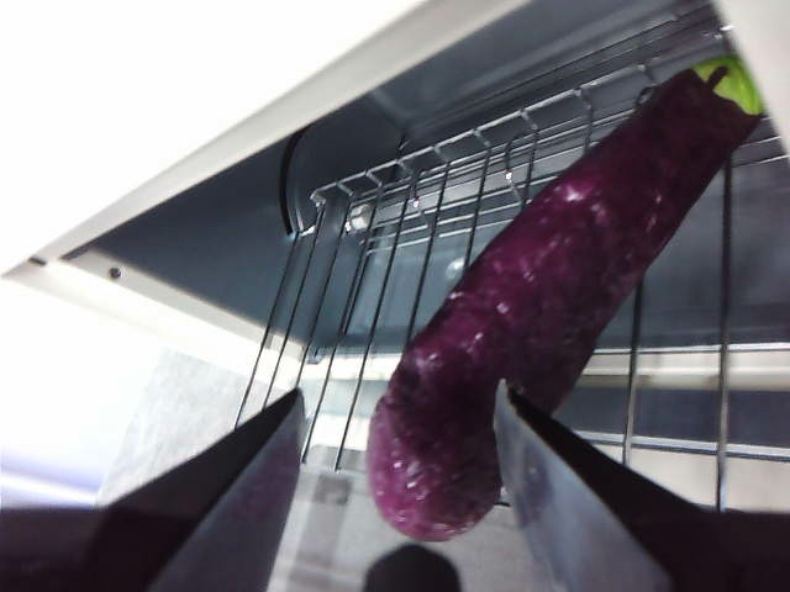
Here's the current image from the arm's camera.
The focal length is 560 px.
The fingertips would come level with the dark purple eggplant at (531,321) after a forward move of 0.009m.
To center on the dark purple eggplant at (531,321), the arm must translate right.
